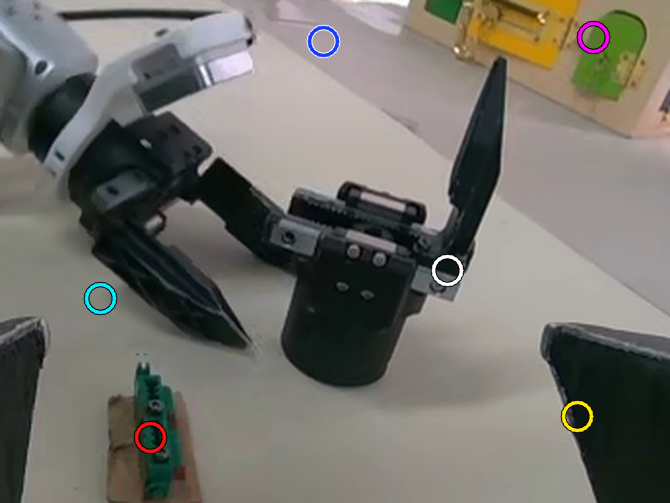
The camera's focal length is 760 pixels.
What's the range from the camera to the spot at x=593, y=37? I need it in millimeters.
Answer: That's 745 mm.
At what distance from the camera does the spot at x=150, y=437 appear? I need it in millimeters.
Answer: I'd estimate 243 mm.
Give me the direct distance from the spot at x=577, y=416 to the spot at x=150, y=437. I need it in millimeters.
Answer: Roughly 173 mm in a straight line.
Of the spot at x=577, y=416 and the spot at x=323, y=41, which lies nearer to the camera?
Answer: The spot at x=577, y=416 is the nearer one.
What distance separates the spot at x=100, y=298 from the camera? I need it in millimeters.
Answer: Around 313 mm.
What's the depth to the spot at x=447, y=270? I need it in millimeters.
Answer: It's roughly 290 mm from the lens.
